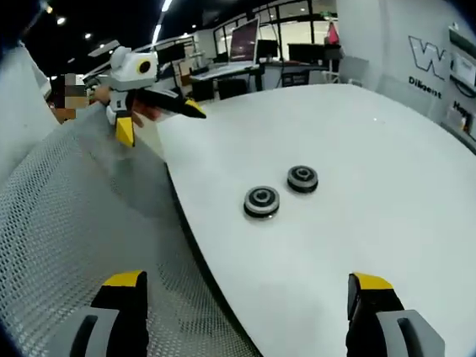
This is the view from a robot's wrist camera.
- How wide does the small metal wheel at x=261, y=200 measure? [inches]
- Close to 1.6 inches.
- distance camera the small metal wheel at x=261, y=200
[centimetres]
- The camera is 20.3 centimetres from the small metal wheel at x=261, y=200.
